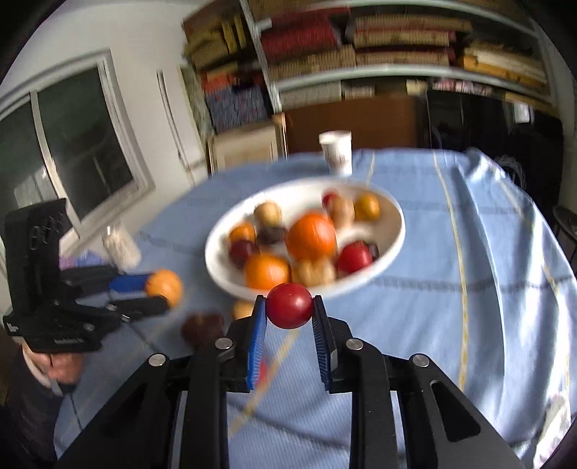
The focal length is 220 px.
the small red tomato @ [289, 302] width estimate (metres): 0.025
